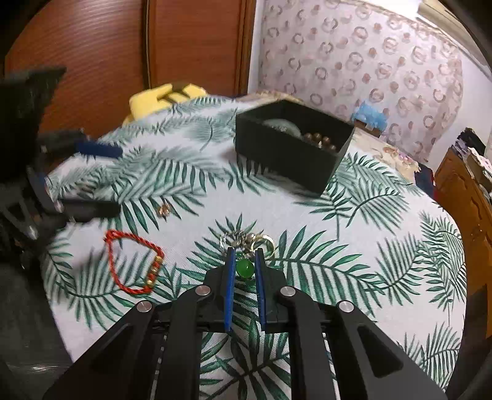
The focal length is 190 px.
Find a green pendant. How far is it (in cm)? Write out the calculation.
Location: (245, 267)
Edge pixels: (245, 258), (245, 278)
Size in the image = 278 - 258 = 20 px
Real size ≈ 1.3 cm
Depth = focal length * real size / size in the image = 190 * 1.3 / 20 = 12.3 cm
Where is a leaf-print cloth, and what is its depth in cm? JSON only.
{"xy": [374, 243], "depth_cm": 16.2}
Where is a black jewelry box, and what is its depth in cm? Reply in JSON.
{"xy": [298, 158], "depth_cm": 19.1}
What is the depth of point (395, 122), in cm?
132.8
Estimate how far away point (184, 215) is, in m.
0.173
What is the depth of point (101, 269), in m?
0.126
